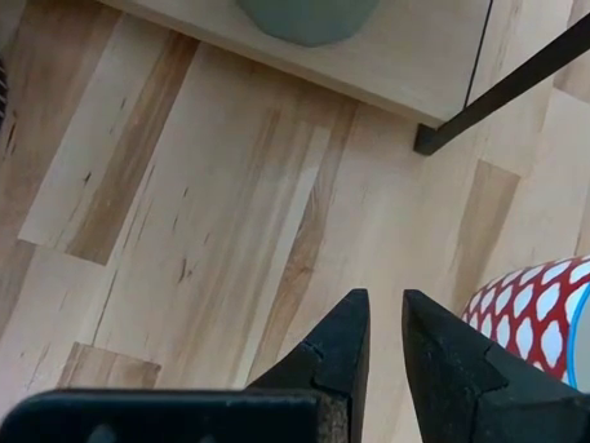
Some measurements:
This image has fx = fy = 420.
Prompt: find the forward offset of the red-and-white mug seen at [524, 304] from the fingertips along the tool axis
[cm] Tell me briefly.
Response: Still 7 cm.

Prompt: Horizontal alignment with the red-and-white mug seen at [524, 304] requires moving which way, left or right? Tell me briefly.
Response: Pretty sure it's right.

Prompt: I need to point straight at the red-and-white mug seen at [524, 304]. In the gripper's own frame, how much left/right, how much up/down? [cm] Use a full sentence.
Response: Move the gripper 7 cm to the right and 4 cm down.

